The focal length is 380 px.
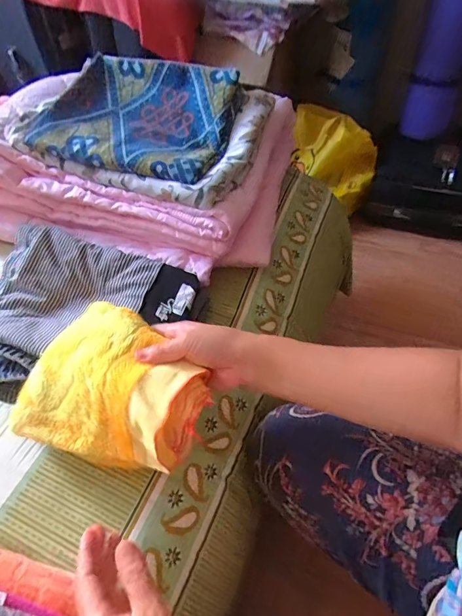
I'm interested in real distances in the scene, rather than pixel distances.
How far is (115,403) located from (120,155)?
0.38 m

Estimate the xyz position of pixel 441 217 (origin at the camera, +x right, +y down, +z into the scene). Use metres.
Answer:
(0.708, -0.305, 1.284)

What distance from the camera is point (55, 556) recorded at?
0.41 metres

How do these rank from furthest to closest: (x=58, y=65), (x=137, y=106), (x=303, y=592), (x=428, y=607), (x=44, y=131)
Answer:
(x=58, y=65) → (x=303, y=592) → (x=137, y=106) → (x=44, y=131) → (x=428, y=607)

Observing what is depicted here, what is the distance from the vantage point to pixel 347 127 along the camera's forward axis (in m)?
1.20

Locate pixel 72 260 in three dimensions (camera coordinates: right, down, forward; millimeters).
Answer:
(-234, -70, 565)

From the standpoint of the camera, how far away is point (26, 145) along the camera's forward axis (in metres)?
0.61

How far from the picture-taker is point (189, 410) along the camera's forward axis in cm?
36.6

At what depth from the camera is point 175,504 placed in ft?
1.47

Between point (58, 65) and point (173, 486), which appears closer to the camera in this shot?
point (173, 486)

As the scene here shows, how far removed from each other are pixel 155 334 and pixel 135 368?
5.2 centimetres

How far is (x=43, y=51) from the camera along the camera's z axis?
4.003 ft

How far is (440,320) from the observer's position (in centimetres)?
121.7

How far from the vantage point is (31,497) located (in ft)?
1.45

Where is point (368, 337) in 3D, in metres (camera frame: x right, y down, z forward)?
(0.424, 0.090, 1.176)

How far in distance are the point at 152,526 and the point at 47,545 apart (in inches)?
4.42

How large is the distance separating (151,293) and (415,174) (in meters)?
1.04

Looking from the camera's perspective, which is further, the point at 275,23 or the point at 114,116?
the point at 275,23

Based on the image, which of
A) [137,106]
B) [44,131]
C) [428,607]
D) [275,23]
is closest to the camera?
[428,607]

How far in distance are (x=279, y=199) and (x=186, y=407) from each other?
1.489 feet

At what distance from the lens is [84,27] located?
3.742 ft

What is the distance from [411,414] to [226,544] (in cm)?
28.7

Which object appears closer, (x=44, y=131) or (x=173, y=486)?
(x=173, y=486)
